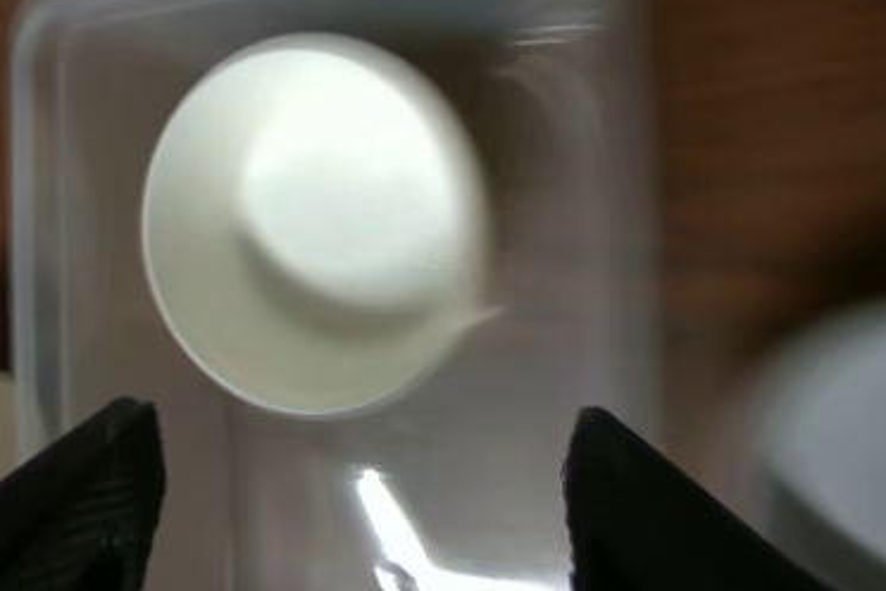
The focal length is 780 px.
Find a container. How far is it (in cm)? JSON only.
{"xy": [387, 508], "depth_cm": 31.4}
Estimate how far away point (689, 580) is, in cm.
6.1
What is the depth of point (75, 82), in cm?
27.0
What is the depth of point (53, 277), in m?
0.27
